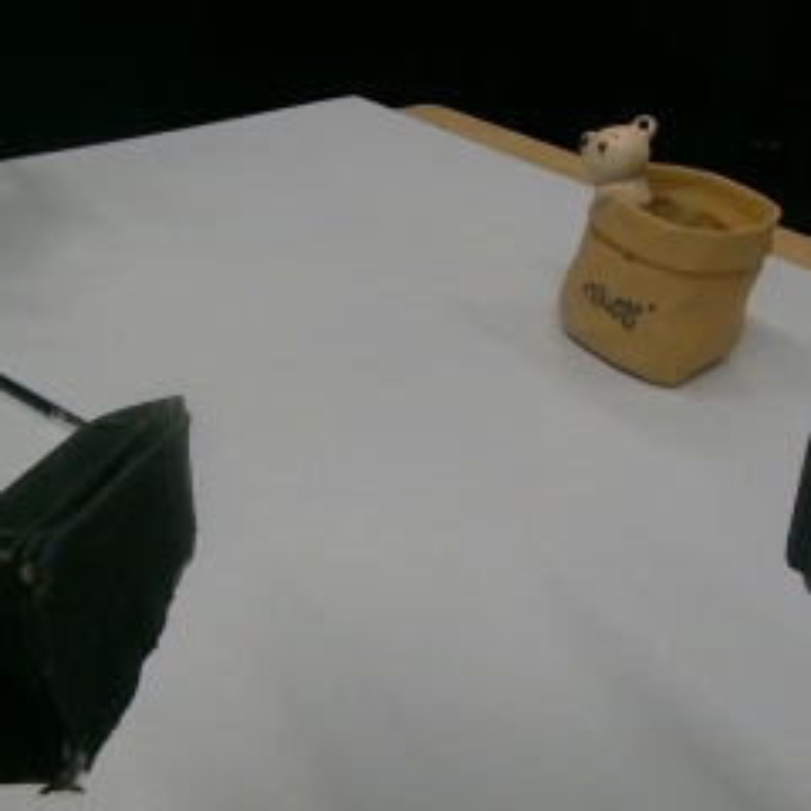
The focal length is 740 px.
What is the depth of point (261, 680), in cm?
21.4
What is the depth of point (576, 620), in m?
0.233
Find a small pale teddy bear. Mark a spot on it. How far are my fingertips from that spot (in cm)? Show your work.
Where the fingertips would meet: at (475, 461), depth ≈ 11.2 cm
Small pale teddy bear: at (616, 153), depth ≈ 30.4 cm
Forward = object depth - fingertip depth = 30.4 - 11.2 = 19.2 cm
Right of the fingertips ≈ 7.4 cm
Down from the fingertips ≈ -11.4 cm
Distance = √(forward² + right² + down²) = √(19.2² + 7.4² + (-11.4)²) = 23.5 cm
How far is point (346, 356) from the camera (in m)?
0.348
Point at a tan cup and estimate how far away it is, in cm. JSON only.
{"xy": [664, 268], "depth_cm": 30.2}
